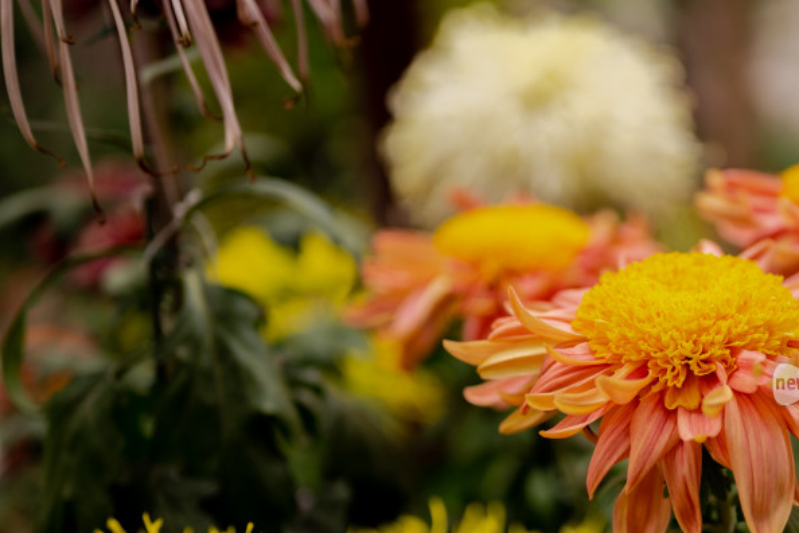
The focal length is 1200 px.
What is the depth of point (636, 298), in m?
0.222
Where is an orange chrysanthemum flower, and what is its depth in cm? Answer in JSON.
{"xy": [693, 385], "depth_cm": 21.6}
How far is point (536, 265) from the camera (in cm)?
31.2
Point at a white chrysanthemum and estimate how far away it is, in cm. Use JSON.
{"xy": [541, 119], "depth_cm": 47.4}
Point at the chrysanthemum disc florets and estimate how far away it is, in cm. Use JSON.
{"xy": [689, 315], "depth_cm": 21.6}
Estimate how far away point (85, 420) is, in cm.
27.2
